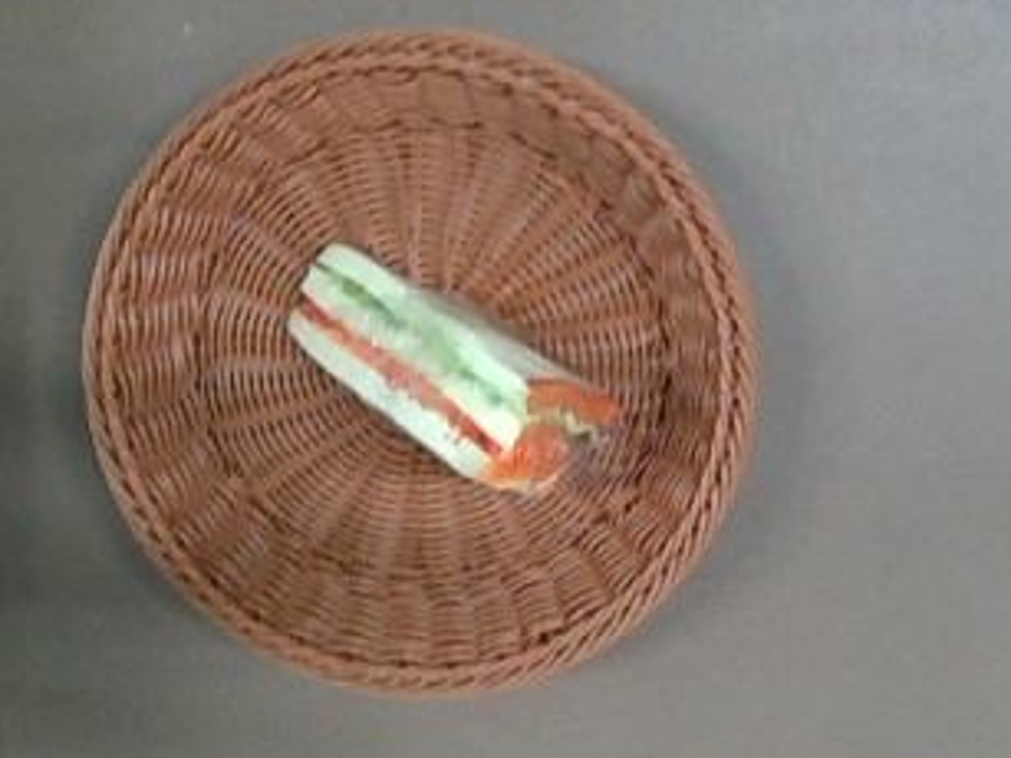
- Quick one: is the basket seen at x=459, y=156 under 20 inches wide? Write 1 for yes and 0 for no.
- 1
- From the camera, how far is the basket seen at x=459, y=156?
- 57.8 centimeters, roughly.
